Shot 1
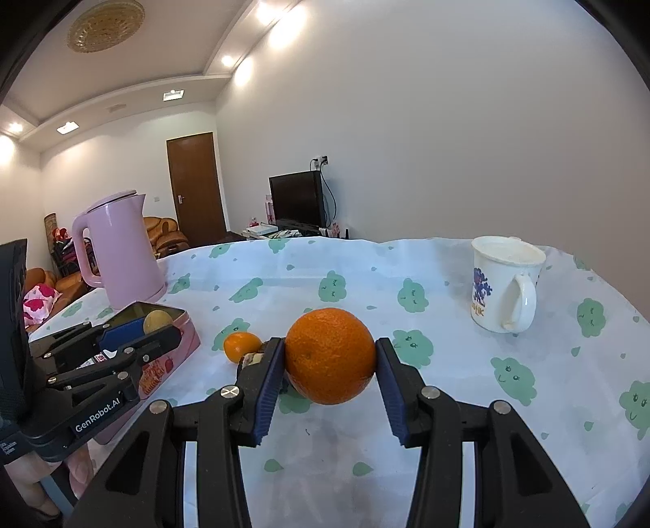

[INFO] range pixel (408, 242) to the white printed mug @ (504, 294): 0.2m.
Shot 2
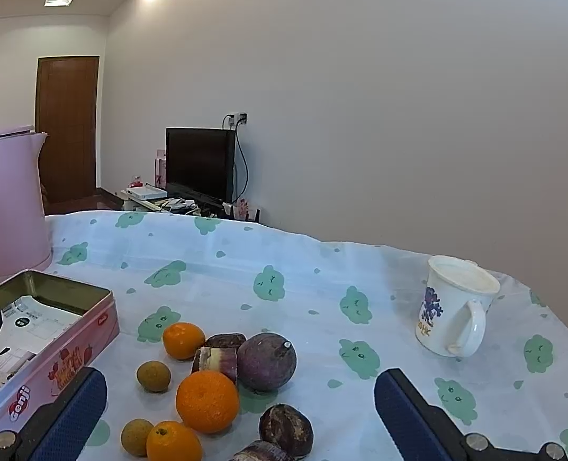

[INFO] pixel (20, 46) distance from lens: 2.6m.
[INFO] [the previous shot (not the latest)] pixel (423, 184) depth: 1.2m.
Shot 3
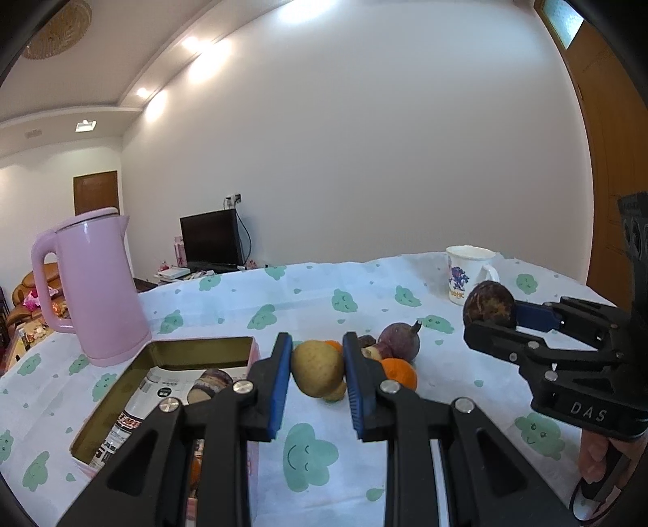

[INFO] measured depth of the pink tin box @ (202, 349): 0.3m.
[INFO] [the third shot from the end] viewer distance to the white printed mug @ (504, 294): 0.2m.
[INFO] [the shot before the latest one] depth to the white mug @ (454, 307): 0.3m.
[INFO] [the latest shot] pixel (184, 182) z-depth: 2.1m.
